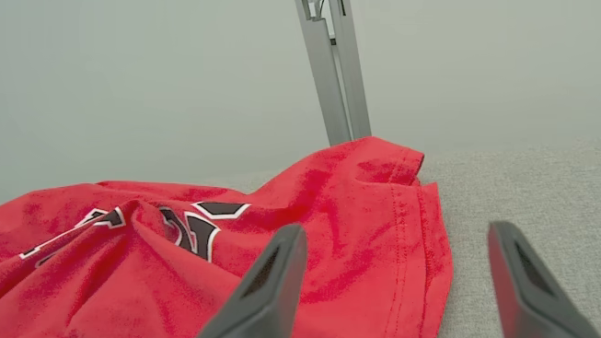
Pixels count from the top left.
(1) Need depth of the surface at (322, 227) from the camera. Round it.
Solution: roughly 32 centimeters
(2) What's the camera depth reading for the surface at (286, 215)? Round it.
Solution: roughly 33 centimeters
(3) Give an estimate of the distance between the surface at (322, 227) and the surface at (101, 316). Round it.
Solution: roughly 14 centimeters
(4) Ranking the surface at (169, 118) and the surface at (490, 79) by distance from the camera, which comes out farther?
Solution: the surface at (169, 118)
(5) Is the surface at (177, 316) less than 50 centimeters away from where the picture was taken?
Solution: yes
(6) How much larger is the depth of the surface at (577, 115) than that of the surface at (101, 316)? Round it.
Solution: roughly 39 centimeters
